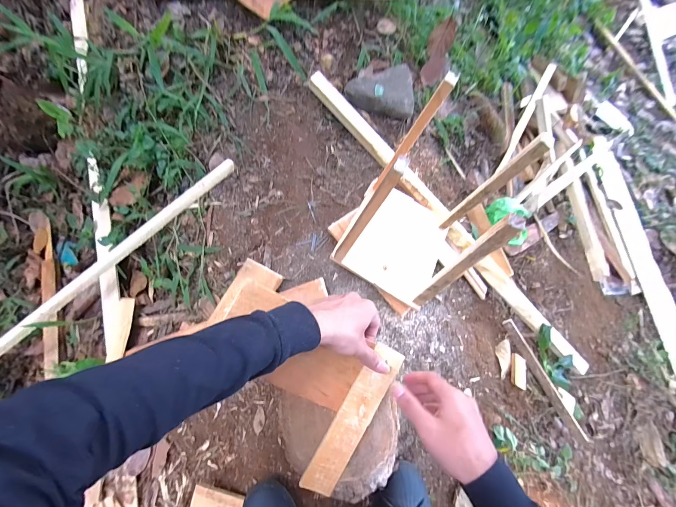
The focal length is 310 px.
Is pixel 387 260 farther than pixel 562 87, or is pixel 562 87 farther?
pixel 562 87

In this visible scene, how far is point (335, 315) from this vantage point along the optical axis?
364mm

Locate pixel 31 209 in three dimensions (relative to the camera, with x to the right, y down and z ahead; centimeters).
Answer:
(-95.8, -13.8, 97.7)

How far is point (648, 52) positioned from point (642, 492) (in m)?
2.340

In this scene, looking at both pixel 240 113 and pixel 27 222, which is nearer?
pixel 240 113

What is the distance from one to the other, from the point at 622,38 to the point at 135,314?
9.380ft

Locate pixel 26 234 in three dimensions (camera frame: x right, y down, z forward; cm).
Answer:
(-95.9, -5.8, 96.5)

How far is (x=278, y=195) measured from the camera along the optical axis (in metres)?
0.740

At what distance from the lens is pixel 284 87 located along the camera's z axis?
76.9 cm

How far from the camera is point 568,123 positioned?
108.3cm

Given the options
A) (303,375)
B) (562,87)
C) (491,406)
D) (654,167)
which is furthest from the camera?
(654,167)

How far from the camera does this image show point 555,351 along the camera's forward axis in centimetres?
77.8

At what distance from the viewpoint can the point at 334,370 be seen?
1.401 feet

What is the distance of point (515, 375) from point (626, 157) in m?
1.418

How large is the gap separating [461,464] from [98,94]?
1002mm

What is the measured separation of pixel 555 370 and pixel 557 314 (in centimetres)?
20.1

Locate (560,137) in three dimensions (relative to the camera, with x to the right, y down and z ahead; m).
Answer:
(0.782, -0.408, 1.103)

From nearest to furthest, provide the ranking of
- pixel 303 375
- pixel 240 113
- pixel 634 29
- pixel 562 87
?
pixel 303 375
pixel 240 113
pixel 562 87
pixel 634 29

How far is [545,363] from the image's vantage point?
759 millimetres

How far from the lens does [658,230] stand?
50.53 inches

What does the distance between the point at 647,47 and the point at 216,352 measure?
284.1 centimetres

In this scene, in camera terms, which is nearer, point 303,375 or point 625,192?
point 303,375

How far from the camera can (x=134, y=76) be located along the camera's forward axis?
74.3cm
